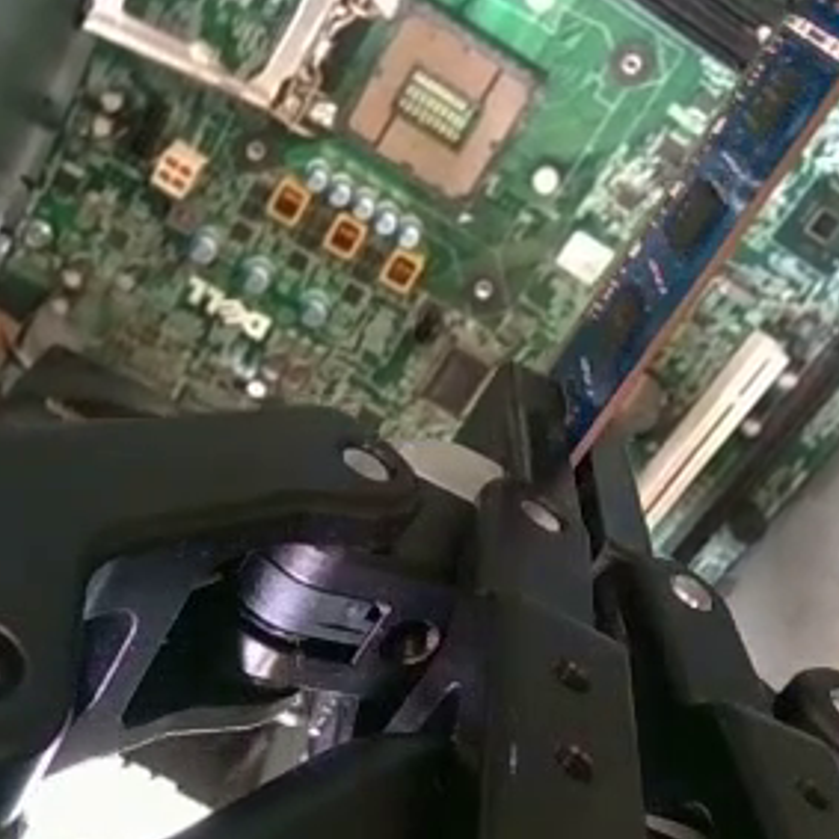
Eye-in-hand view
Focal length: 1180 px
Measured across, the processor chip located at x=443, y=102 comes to 4cm.
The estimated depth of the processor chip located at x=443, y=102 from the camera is 32cm.
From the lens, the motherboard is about 31cm away.
